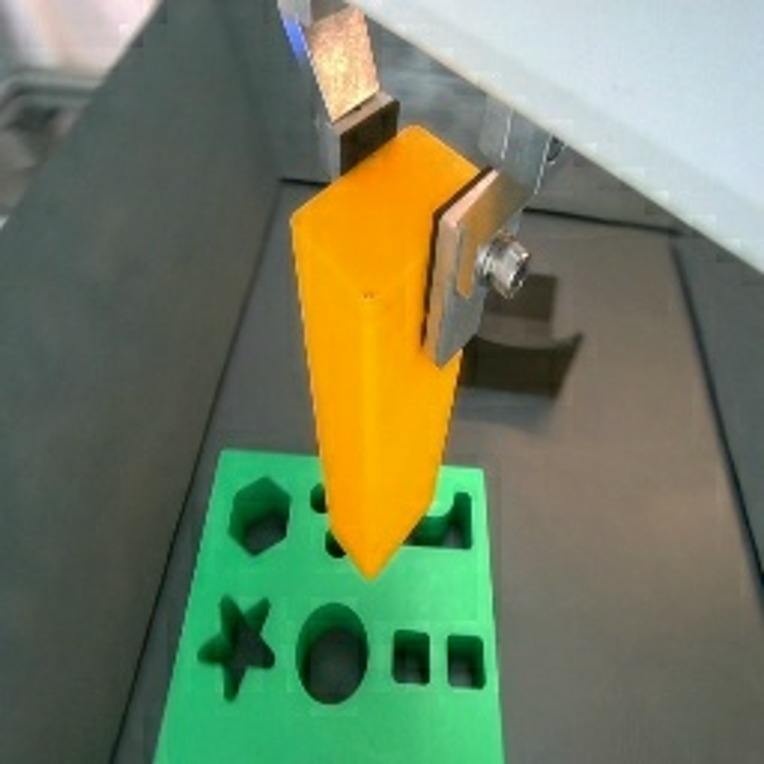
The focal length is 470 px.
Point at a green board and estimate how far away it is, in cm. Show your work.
Location: (287, 655)
Opposite edges: (189, 607), (490, 607)
Size in the image = 490 − 189 = 301 px
Actual size ≈ 22.4 cm
Distance from the camera = focal length × actual size / size in the image = 470 × 22.4 / 301 = 35.0 cm
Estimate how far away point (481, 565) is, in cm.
36.2
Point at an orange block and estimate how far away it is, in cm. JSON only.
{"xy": [362, 249], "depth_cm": 11.6}
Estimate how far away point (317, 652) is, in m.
0.37
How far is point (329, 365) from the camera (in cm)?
14.0
